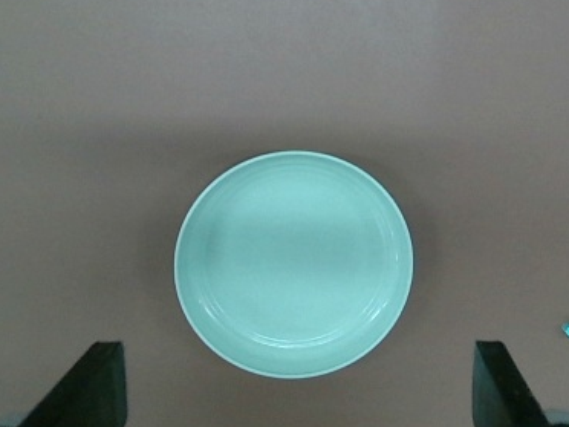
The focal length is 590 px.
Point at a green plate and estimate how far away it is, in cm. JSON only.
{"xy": [294, 254], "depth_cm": 51.5}
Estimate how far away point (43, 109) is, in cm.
48.3
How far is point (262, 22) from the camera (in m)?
0.489
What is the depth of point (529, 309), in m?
0.544
